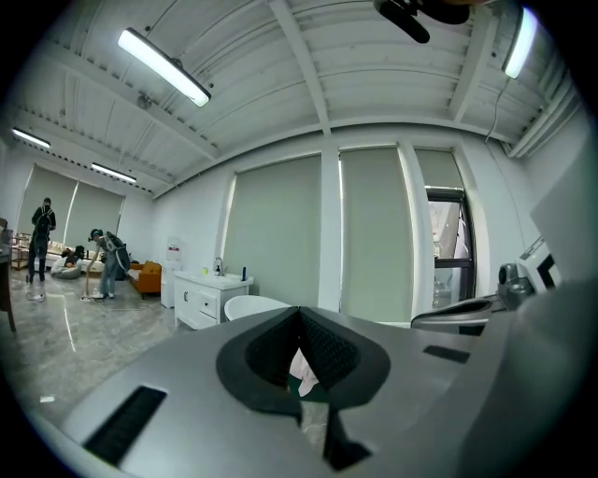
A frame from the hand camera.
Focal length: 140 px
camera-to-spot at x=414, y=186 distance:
1.23 m
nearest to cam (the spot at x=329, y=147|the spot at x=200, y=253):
the spot at x=329, y=147
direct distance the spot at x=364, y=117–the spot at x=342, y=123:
0.28 m
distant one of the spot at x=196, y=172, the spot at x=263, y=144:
the spot at x=196, y=172
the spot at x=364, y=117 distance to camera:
1.26 m
